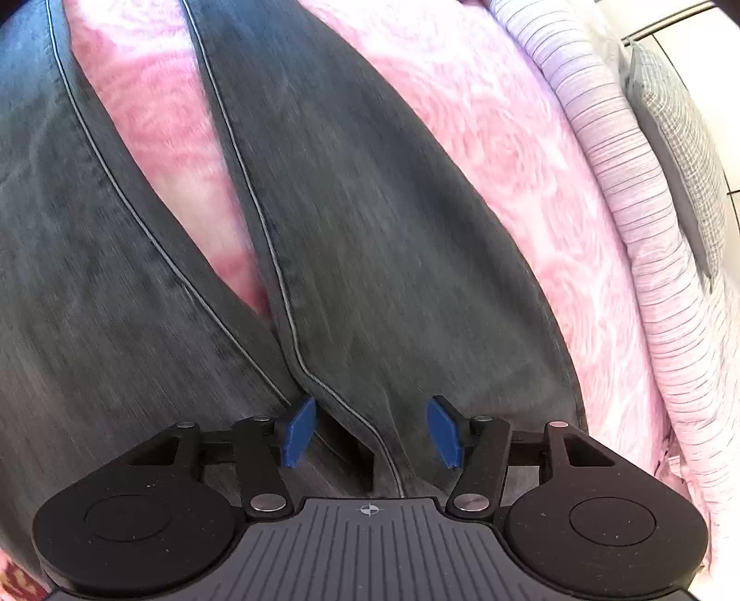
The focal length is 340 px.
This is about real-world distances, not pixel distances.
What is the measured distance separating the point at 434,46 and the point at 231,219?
0.312 metres

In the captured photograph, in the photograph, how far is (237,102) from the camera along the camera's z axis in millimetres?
190

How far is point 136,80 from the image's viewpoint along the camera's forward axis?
0.162m

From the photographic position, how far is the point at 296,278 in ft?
0.633

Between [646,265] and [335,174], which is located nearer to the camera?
[335,174]

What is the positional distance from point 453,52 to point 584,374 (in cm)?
41.3

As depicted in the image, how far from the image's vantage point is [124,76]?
157 mm

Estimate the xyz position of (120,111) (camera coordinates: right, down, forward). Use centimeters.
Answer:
(-16.0, -13.5, 15.8)

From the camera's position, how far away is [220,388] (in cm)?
16.4

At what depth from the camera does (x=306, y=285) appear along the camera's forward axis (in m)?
0.194

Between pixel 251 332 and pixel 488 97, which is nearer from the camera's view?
pixel 251 332

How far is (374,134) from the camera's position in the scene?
224 mm

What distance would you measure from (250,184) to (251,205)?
14mm

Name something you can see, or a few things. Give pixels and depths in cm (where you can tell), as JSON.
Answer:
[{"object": "striped pale sheet", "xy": [624, 194], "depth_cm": 37.2}, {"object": "grey checked pillow", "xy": [680, 153]}, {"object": "pink rose-patterned blanket", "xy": [486, 138], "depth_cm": 31.1}]

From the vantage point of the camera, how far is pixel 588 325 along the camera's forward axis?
363mm

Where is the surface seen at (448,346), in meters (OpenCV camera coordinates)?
(0.050, 0.017, 0.201)

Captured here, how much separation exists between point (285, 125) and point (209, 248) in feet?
0.312
